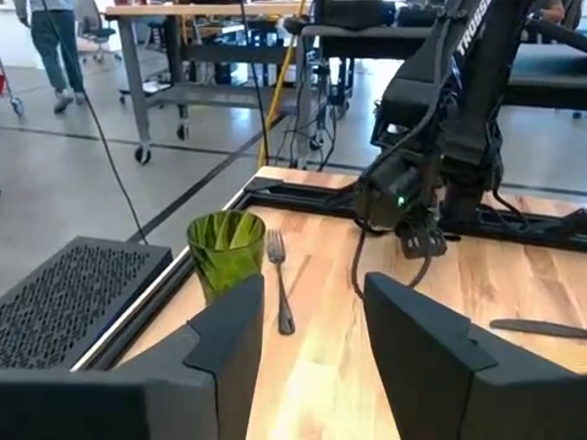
[request] Along the direction of approach, how far does the fork at pixel x=279, y=281 lie ahead of the tips? A rough figure will do.
[reply] 393 mm.
[request] How much left-right adjustment before the fingers are lined up with the fork at pixel x=279, y=281? A rough figure will do.
[reply] 16 mm to the left.
